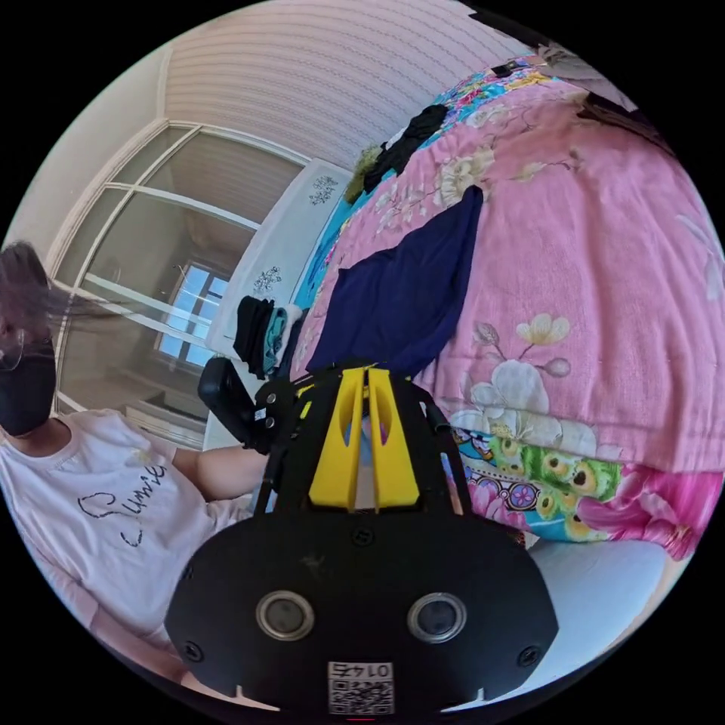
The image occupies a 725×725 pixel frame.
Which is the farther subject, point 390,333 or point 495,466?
point 390,333

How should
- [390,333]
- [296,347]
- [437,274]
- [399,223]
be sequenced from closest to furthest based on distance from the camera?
1. [437,274]
2. [390,333]
3. [399,223]
4. [296,347]

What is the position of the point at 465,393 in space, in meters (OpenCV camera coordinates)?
(0.092, 0.020, 0.172)

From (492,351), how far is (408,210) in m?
0.413

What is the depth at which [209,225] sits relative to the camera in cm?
112.7

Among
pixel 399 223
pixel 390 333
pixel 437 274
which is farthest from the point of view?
pixel 399 223

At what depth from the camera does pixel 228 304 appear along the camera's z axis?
44.49 inches

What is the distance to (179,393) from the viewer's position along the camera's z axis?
2511 mm

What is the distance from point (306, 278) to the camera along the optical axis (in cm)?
128.5

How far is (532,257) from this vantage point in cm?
13.2

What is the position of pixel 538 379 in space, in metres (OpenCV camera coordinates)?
(0.124, 0.007, 0.117)

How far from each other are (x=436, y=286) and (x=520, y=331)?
0.401 ft

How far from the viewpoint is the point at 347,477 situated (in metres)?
0.064

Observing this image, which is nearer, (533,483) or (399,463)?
(399,463)

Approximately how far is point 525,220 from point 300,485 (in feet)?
0.874

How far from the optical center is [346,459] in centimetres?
7.0

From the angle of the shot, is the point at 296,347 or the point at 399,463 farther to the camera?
the point at 296,347

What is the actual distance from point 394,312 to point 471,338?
0.141m

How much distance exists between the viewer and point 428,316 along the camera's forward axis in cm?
23.1

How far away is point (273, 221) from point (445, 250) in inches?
58.82

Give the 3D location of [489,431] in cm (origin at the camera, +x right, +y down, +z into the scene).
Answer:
(10.7, 5.1, 15.2)

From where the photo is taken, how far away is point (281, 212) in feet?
3.986

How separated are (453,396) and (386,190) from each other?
27.63 inches
